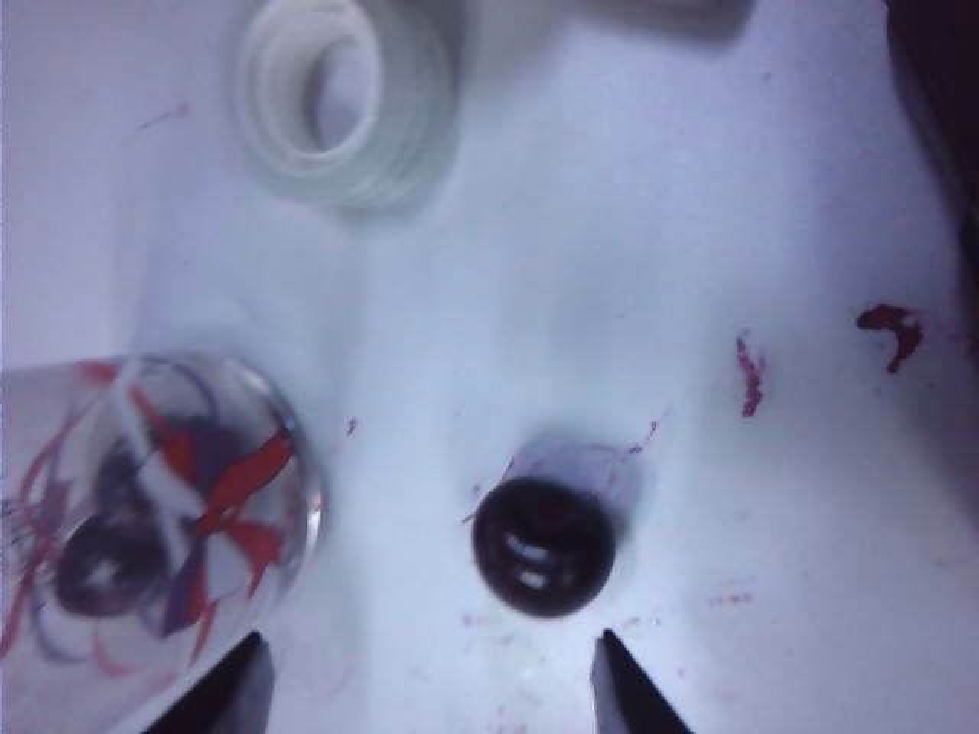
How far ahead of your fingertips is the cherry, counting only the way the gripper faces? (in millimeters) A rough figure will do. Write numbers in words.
Thirty-one millimetres.
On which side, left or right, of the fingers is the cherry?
Right.
